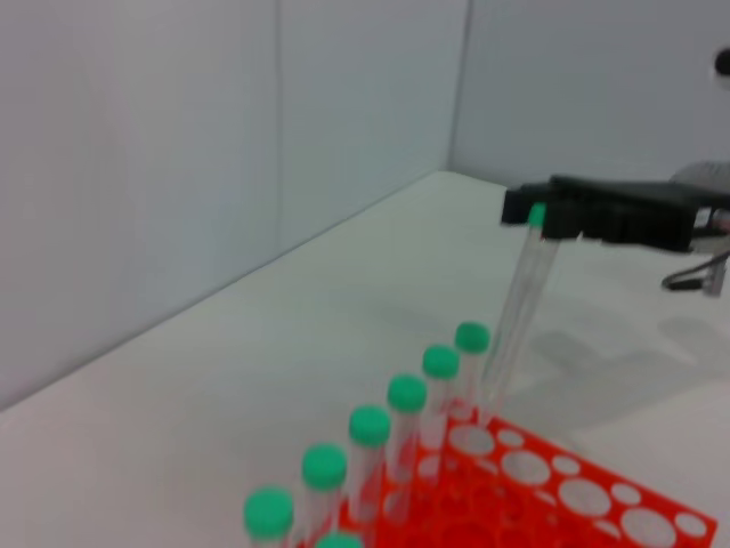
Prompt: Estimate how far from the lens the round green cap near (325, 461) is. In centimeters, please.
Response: 32

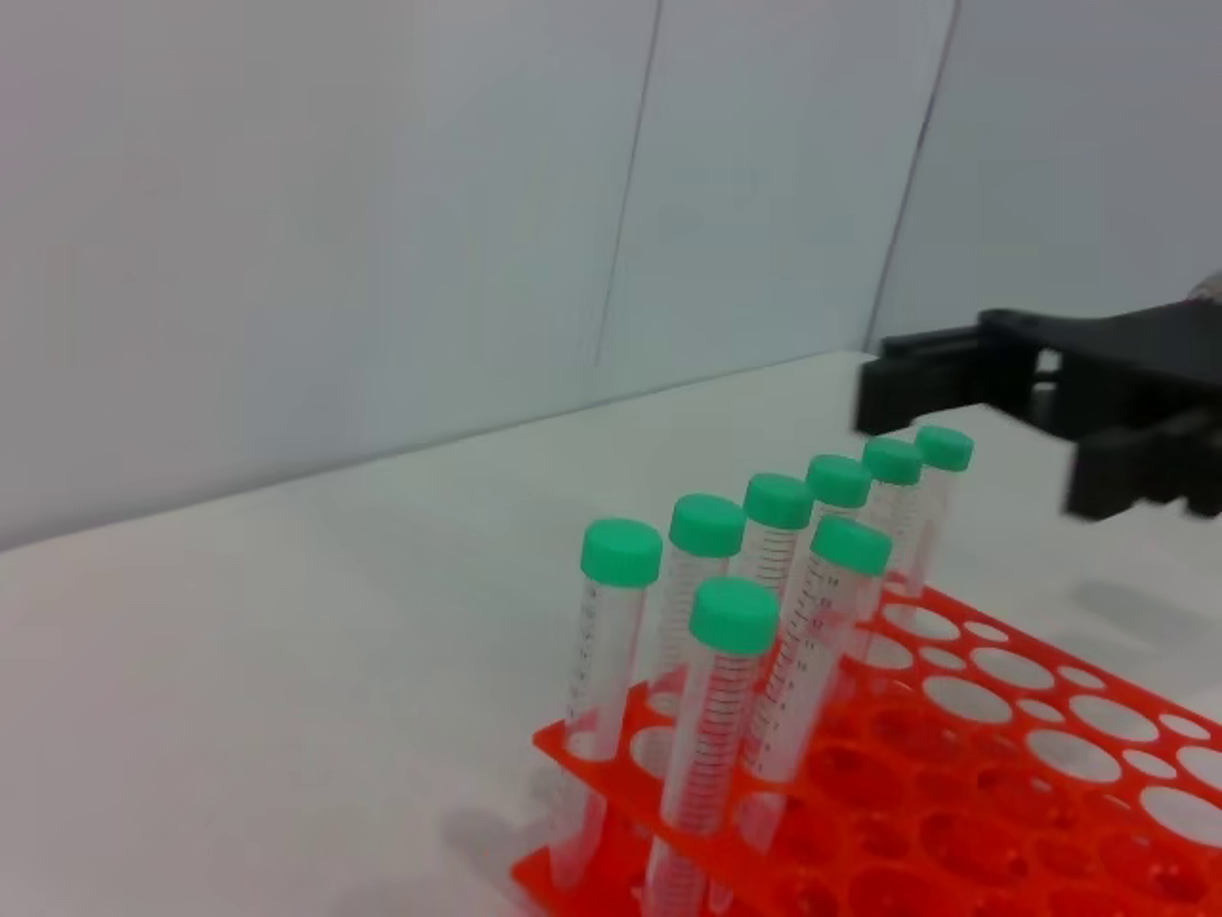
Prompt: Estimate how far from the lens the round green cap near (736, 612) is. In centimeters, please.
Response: 28

